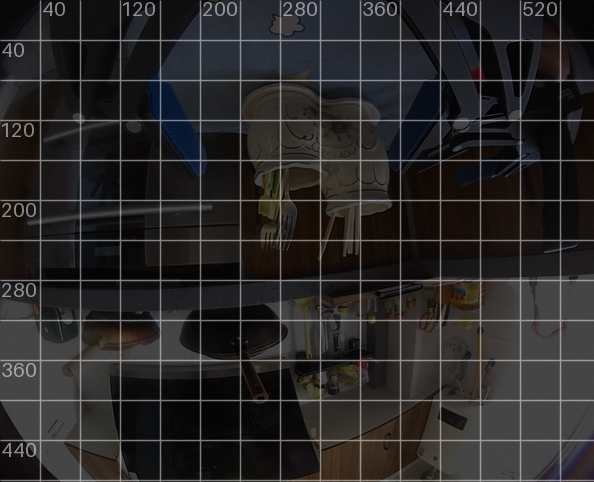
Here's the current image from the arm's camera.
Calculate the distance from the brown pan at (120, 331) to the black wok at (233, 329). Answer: Approximately 36.9 cm
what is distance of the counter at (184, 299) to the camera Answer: Approximately 37.6 cm
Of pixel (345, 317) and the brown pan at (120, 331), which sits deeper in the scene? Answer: Pixel (345, 317)
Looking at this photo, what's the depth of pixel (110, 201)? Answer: Approximately 36.0 cm
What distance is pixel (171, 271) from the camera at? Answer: Approximately 43.2 cm
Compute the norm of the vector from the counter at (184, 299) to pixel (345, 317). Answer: Approximately 92.9 cm
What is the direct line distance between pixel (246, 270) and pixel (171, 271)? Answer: Approximately 16.6 cm
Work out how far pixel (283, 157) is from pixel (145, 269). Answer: Approximately 39.9 cm
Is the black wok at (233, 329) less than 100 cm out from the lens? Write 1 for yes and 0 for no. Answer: 1
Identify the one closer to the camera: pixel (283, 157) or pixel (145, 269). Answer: Pixel (283, 157)
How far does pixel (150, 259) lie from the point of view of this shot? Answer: Approximately 38.5 cm
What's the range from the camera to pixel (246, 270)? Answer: Approximately 44.9 cm
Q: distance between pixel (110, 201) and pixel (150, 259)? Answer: Approximately 16.1 cm
